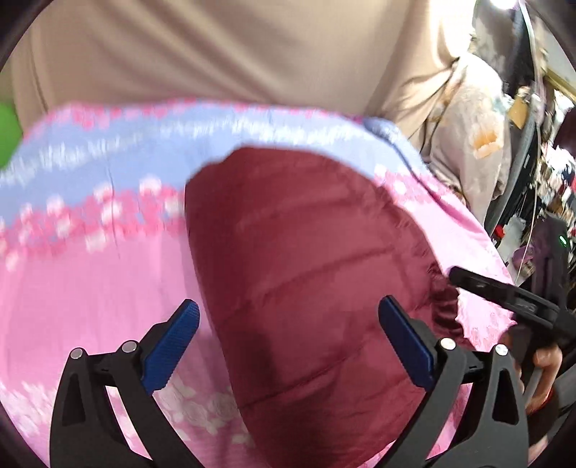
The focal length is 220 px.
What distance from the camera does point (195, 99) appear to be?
17.44 inches

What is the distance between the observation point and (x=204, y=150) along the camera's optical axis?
1.186ft

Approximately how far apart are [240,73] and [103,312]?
0.539 metres

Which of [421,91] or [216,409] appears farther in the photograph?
[421,91]

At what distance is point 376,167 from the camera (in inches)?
19.38

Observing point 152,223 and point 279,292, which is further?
point 152,223

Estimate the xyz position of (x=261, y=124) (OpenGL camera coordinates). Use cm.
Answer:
(-5.9, 25.8, -46.1)

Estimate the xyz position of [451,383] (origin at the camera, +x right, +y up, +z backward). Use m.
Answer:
(0.049, -0.044, -0.041)

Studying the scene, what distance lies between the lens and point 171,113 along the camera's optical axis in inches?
16.02

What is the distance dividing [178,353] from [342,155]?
0.503m

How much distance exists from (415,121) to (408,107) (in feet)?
0.194

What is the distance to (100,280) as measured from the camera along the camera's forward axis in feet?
0.598

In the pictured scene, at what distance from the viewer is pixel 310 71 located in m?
0.461

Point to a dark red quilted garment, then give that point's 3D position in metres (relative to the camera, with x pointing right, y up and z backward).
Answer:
[306, 252], at (0.014, -0.012, -0.166)

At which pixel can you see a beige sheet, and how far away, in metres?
(234, 54), 0.366 metres

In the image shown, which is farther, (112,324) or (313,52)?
(313,52)

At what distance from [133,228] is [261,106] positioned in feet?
1.514

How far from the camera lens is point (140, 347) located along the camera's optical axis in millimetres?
62

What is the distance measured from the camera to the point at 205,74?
0.389 meters
